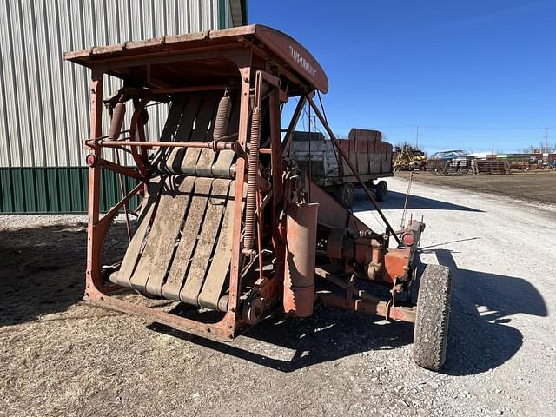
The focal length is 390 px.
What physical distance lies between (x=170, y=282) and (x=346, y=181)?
378 inches

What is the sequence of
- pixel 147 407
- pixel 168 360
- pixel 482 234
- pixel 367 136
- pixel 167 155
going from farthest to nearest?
pixel 367 136
pixel 482 234
pixel 167 155
pixel 168 360
pixel 147 407

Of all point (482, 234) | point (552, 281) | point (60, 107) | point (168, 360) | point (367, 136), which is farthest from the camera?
point (367, 136)

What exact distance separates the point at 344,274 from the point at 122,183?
282 centimetres

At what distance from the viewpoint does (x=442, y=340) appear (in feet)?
10.8

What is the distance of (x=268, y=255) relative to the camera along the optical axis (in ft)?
15.0

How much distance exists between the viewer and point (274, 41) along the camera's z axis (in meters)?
3.15

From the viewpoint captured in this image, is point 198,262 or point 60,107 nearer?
point 198,262

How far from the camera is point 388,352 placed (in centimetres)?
379

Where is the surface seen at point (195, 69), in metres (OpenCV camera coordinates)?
(-0.85, -1.43, 4.04)

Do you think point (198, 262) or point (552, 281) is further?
point (552, 281)

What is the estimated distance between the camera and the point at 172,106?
4723mm

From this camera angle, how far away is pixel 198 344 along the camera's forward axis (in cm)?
381

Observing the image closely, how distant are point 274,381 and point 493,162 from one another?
43.5m

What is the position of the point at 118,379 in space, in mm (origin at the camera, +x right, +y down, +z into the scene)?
(-1314, 1407, 3225)

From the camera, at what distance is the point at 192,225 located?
398cm

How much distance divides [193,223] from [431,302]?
235 cm

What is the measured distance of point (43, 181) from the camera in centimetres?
1160

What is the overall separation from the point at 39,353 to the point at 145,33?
9.79 meters

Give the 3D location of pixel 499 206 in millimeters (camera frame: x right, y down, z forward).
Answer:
(8683, -85, 15305)

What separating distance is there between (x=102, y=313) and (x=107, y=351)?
95cm

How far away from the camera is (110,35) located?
1104 centimetres

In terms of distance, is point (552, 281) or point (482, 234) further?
point (482, 234)
